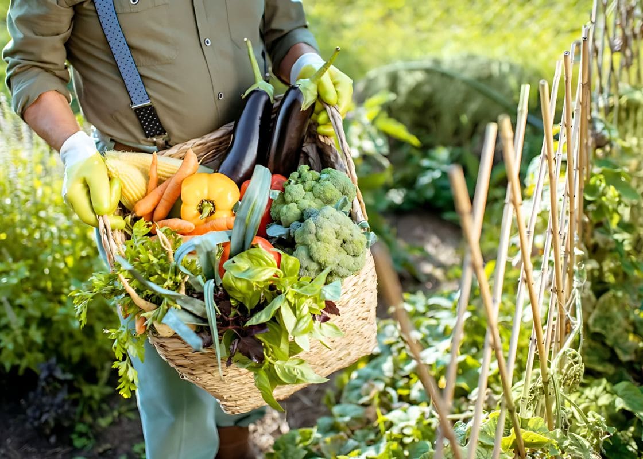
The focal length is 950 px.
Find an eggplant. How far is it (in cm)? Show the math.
Position in the image: (250, 128)
Edge pixels: (239, 185), (251, 43)
Apparent size = √((251 - 239)² + (185 - 43)²) = 143 px
True size ≈ 22.6 cm
Distance = focal length × true size / apparent size = 950 × 22.6 / 143 = 150.1 cm
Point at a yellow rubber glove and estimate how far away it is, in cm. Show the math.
Position in the image: (89, 181)
Edge pixels: (70, 136), (113, 229)
Apparent size = √((113 - 70)² + (229 - 136)²) = 102 px
True size ≈ 14.3 cm
Distance = focal length × true size / apparent size = 950 × 14.3 / 102 = 133.2 cm
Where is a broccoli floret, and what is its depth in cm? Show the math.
Position in the image: (310, 193)
Edge pixels: (270, 209), (349, 179)
Apparent size = √((349 - 270)² + (209 - 179)²) = 85 px
True size ≈ 12.1 cm
Distance = focal length × true size / apparent size = 950 × 12.1 / 85 = 135.2 cm
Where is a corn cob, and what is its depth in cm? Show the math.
Position in the image: (139, 172)
Edge pixels: (110, 175), (209, 167)
Apparent size = √((209 - 110)² + (175 - 167)²) = 99 px
True size ≈ 15.1 cm
Distance = focal length × true size / apparent size = 950 × 15.1 / 99 = 144.9 cm
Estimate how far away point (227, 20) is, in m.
1.532
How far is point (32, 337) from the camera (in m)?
1.856
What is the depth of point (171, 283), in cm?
123.4
